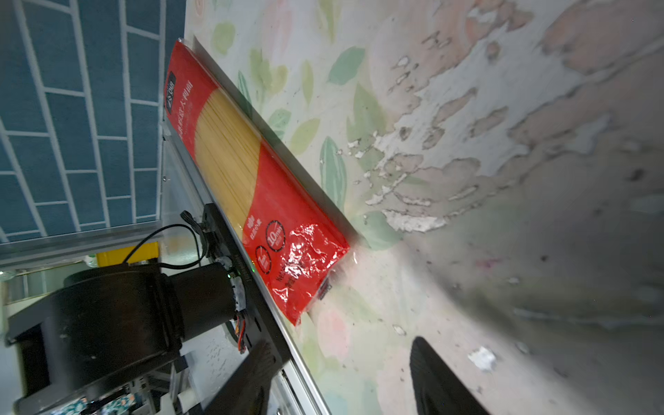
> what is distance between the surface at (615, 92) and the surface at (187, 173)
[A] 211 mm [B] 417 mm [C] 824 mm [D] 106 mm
[B]
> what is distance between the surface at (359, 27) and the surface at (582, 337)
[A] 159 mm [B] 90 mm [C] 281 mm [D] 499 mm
[A]
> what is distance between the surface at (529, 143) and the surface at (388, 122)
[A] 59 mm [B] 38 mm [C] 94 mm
[A]
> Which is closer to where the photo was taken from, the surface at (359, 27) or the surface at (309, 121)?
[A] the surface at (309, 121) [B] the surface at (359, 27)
[B]
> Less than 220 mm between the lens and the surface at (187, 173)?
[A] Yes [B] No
[B]
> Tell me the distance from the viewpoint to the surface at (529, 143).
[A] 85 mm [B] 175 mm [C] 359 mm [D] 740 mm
[A]
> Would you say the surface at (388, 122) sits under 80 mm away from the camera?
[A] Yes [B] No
[B]
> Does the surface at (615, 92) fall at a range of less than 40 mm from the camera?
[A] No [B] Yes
[A]
